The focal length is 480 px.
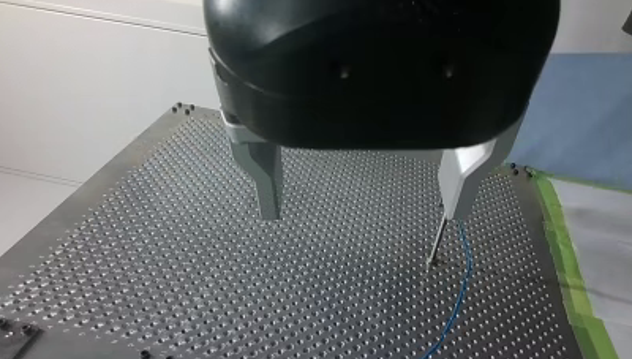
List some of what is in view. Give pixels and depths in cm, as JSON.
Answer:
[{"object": "post", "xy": [436, 242], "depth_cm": 72.8}]

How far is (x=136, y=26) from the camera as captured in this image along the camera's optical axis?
5.099 feet

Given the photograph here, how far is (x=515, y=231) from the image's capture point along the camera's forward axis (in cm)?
84.4

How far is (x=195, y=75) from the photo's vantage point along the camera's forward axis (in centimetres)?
160.4

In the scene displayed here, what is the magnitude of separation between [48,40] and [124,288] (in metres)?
1.336

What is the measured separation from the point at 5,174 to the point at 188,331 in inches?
70.69

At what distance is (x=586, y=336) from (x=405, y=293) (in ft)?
0.824

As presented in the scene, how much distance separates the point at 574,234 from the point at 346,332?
1.663ft

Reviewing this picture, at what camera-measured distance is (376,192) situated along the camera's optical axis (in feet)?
2.975

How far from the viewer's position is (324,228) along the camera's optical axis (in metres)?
0.792

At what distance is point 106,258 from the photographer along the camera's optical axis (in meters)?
0.677

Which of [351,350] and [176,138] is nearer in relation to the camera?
[351,350]

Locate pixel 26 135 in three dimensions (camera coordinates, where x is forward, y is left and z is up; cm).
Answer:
(185.9, 110.1, 16.7)

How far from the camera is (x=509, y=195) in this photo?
950 millimetres

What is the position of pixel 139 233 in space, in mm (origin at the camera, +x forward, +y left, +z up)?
(731, 266, -81)

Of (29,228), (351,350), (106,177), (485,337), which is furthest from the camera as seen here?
(29,228)

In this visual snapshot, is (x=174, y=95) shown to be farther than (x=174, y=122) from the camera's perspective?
Yes

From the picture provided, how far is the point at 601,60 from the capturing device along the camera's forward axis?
4.402ft
